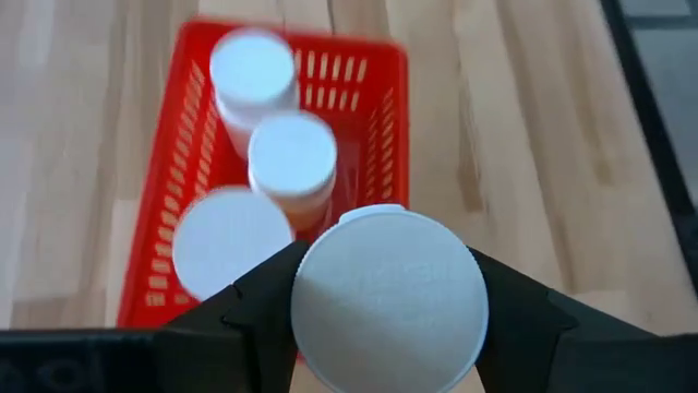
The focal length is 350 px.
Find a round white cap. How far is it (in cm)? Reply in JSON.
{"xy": [291, 153], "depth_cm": 14.2}
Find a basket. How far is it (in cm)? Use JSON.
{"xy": [352, 70], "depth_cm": 19.4}
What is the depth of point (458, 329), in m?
0.077
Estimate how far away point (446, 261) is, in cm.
7.9
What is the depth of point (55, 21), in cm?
22.1
